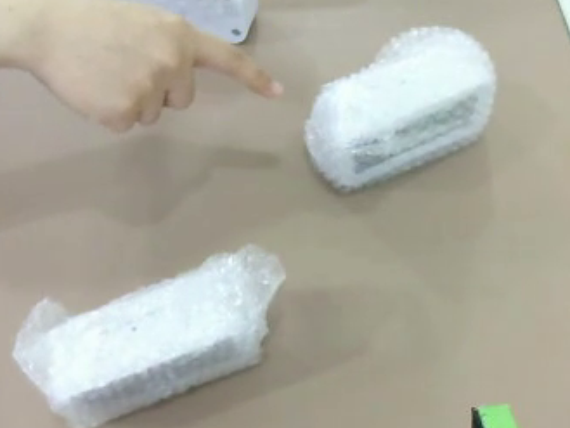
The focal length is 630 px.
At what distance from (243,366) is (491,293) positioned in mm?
194

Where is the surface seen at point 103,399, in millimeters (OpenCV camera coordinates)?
(-119, 120, 387)

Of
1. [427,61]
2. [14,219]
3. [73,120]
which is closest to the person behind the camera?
[427,61]

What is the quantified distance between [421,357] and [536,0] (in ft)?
1.320

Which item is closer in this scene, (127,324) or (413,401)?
(127,324)

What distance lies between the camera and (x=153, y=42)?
38.5 cm

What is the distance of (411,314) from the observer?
45.7cm

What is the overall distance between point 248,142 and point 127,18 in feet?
0.604

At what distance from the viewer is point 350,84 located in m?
0.461

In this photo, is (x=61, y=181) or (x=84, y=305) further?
(x=61, y=181)

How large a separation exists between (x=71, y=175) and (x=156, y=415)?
22.9 centimetres

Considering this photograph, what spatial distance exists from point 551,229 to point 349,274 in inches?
6.75

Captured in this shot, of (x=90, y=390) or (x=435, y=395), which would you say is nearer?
(x=90, y=390)

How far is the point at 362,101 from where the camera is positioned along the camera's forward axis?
1.486 feet

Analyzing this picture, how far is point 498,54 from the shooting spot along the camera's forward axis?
1.868 feet

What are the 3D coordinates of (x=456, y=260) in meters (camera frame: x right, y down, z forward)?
(0.133, 0.035, 0.475)

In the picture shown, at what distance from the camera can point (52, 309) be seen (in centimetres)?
40.1

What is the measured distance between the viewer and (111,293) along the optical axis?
0.482 metres

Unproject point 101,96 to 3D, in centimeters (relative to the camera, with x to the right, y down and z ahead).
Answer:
(-11.5, -7.5, 37.9)

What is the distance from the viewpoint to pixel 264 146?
537 millimetres

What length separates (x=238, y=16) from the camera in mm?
557

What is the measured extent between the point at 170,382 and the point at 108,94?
0.192m

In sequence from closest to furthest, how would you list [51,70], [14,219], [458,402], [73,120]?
[51,70], [458,402], [14,219], [73,120]
